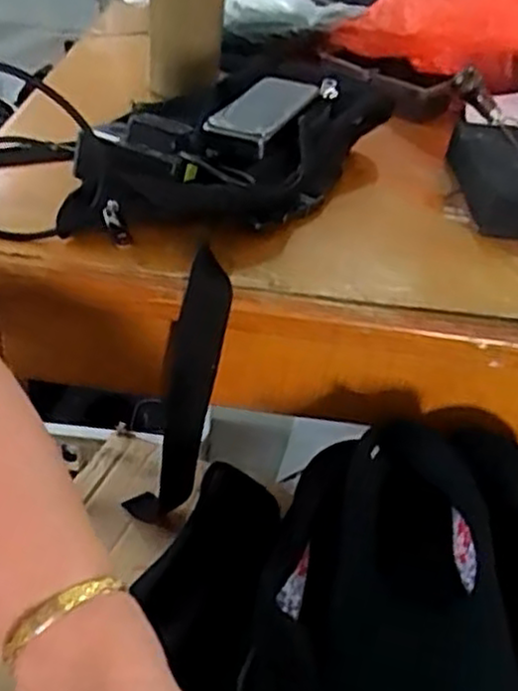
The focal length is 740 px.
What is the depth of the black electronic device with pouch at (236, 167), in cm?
56.9
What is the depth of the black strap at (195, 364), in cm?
56.0
